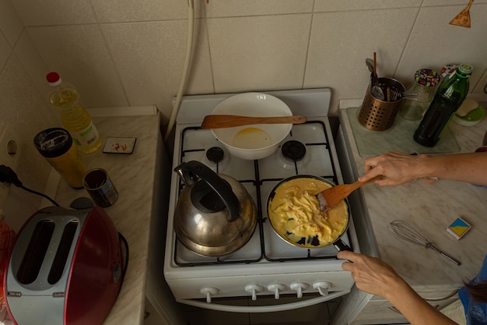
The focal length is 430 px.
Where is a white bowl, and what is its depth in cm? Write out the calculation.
Position in the image: (253, 133)
Endpoints: (218, 139), (290, 111)
Size in the image = sqrt((290 - 218)**2 + (139 - 111)**2) = 77 px
True size ~ 23.5 cm
Distance from the camera = focal length * true size / size in the image = 430 * 23.5 / 77 = 131.2 cm
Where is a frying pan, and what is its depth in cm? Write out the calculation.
Position in the image: (310, 238)
Endpoints: (272, 188), (350, 250)
Size in the image = sqrt((350 - 272)**2 + (250 - 188)**2) = 100 px
True size ~ 25.5 cm
Distance from the camera = focal length * true size / size in the image = 430 * 25.5 / 100 = 109.7 cm
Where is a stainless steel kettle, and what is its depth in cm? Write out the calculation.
Position in the image: (212, 211)
Endpoints: (188, 161), (232, 252)
Size in the image = sqrt((232 - 188)**2 + (252 - 161)**2) = 101 px
True size ~ 24.4 cm
Distance from the camera = focal length * true size / size in the image = 430 * 24.4 / 101 = 103.9 cm
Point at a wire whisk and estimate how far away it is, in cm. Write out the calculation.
Position in the image: (415, 237)
Endpoints: (390, 222), (460, 263)
Size in the image = sqrt((460 - 390)**2 + (263 - 222)**2) = 81 px
True size ~ 20.8 cm
Distance from the camera = focal length * true size / size in the image = 430 * 20.8 / 81 = 110.4 cm
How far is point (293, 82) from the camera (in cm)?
134.8
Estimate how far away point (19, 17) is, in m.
1.14
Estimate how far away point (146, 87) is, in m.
1.33
